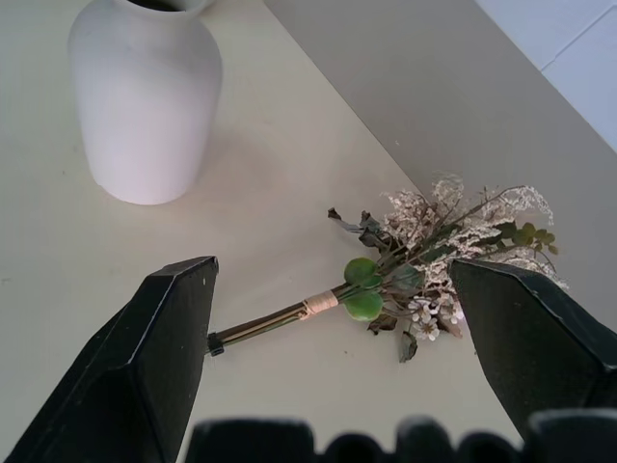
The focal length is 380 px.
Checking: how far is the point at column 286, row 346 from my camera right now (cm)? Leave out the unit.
26.3

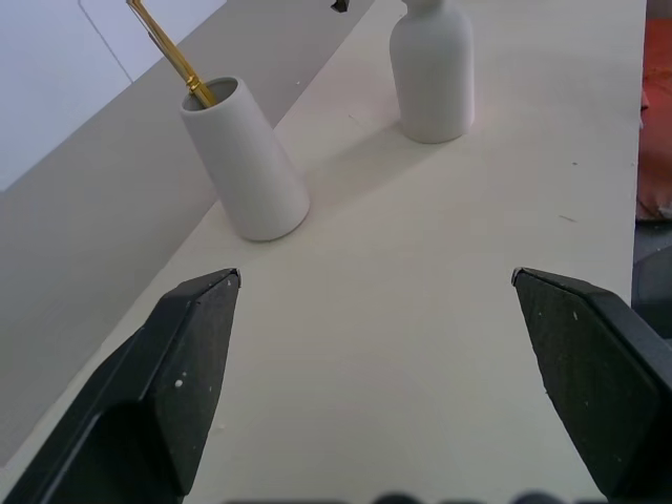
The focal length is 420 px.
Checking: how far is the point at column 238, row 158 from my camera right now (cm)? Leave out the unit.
33.1

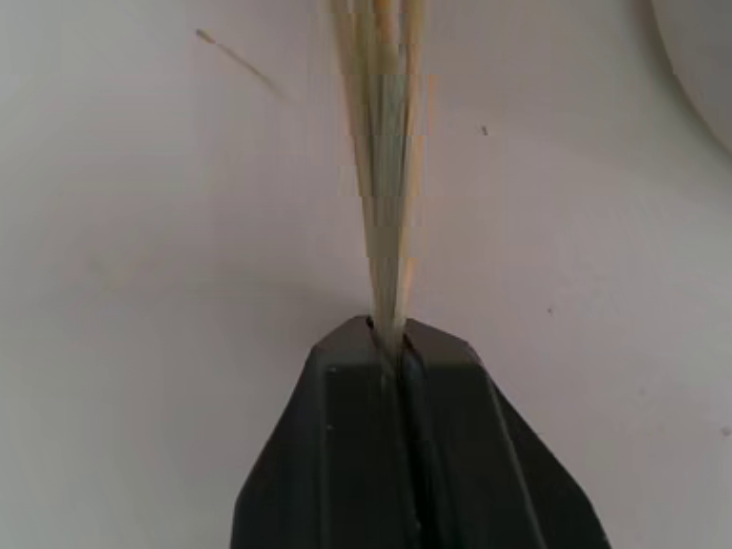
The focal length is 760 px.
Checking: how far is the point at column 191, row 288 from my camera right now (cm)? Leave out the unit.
10.9

